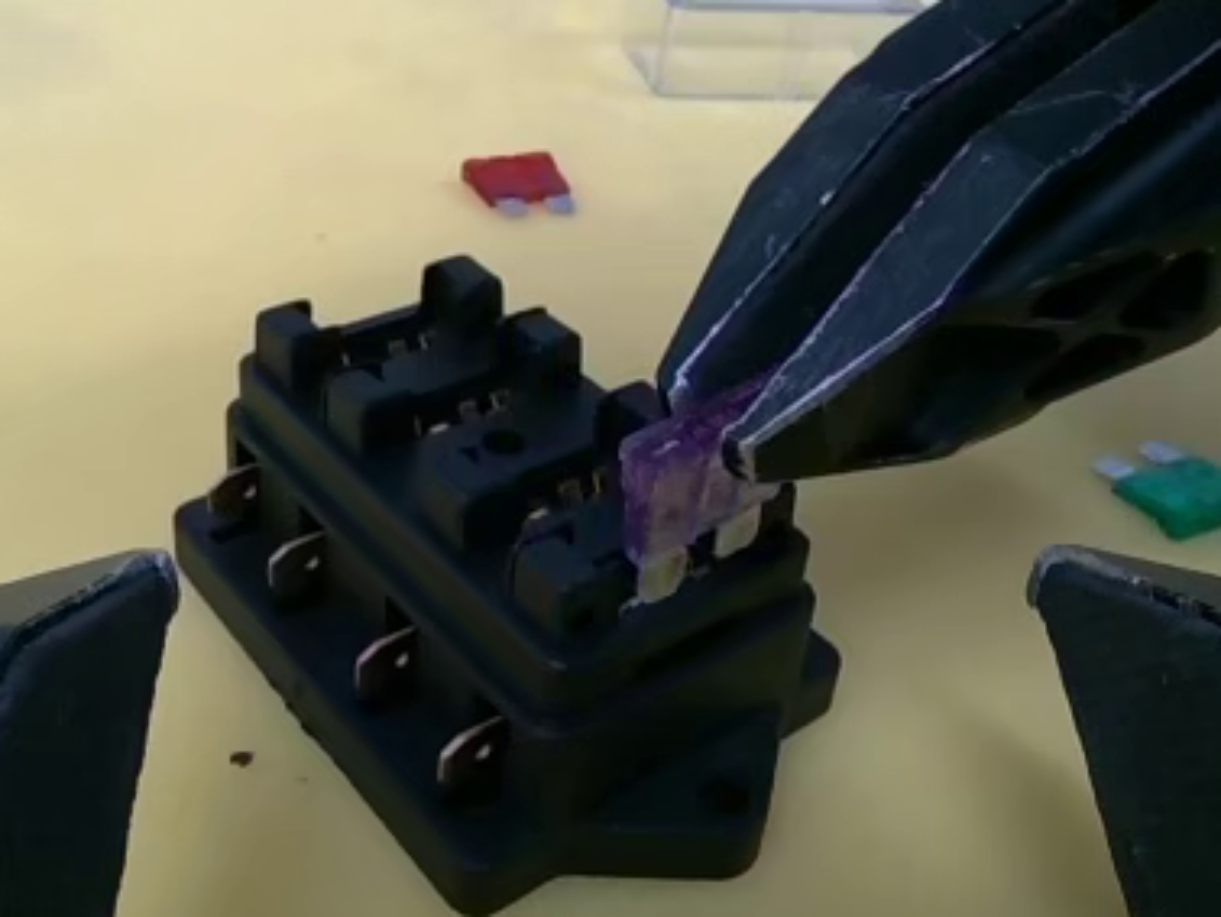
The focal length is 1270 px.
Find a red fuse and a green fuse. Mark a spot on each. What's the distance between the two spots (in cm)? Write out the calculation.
Red fuse: at (516, 186), depth ≈ 25.5 cm
Green fuse: at (1177, 487), depth ≈ 17.9 cm
Gap across the image ≈ 11.1 cm
Depth gap = 25.5 - 17.9 = 7.6 cm
Distance = √(gap across the image² + depth gap²) = √(11.1² + 7.6²) = 13.5 cm
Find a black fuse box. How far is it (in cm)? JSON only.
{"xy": [510, 610], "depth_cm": 11.9}
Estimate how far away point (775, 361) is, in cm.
10.8
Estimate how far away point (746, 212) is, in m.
0.11
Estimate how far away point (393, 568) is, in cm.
13.3
